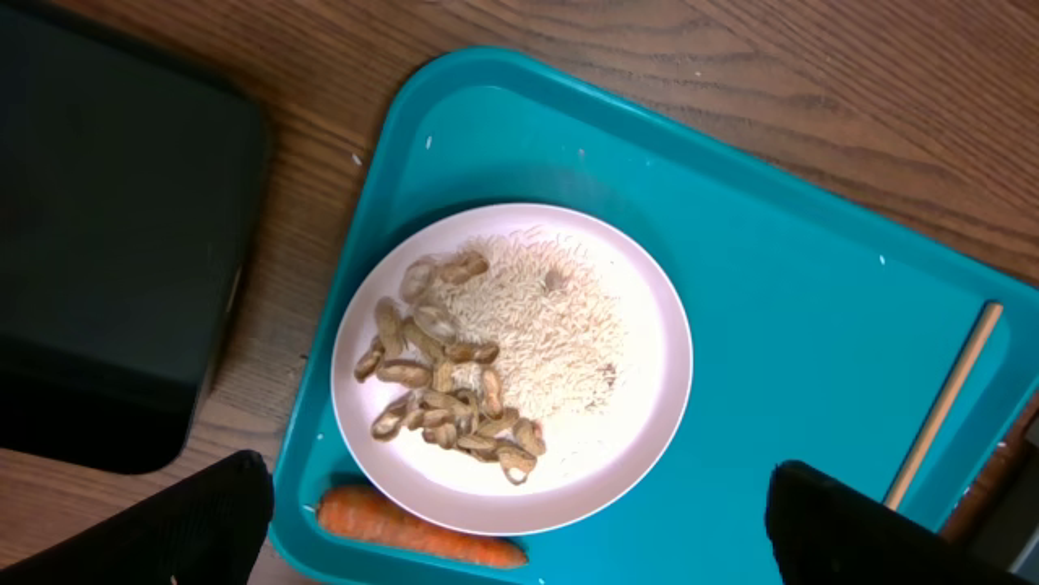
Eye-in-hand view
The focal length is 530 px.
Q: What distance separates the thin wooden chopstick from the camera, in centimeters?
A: 31.2 centimeters
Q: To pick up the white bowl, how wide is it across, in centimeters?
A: 18.5 centimeters
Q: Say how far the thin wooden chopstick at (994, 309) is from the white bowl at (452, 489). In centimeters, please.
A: 33.8 centimeters
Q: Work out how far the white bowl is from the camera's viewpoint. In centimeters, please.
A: 29.7 centimeters
